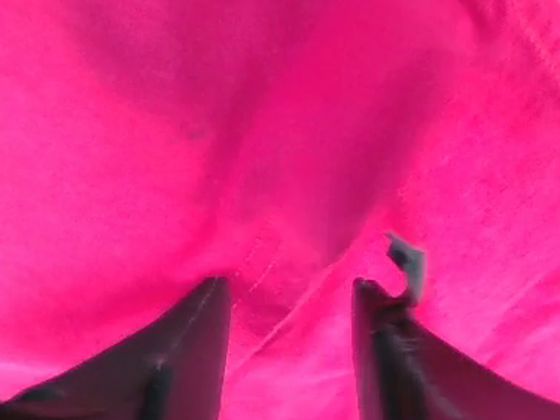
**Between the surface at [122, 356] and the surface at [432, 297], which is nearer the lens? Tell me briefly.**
Going with the surface at [122, 356].

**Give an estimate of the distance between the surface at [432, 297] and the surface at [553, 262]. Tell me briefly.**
Roughly 38 millimeters.

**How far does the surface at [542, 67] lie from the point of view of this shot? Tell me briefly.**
Somewhere near 146 millimeters.

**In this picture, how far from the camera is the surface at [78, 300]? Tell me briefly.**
Looks like 196 millimeters.

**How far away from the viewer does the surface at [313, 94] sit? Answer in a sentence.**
That's 158 millimeters.

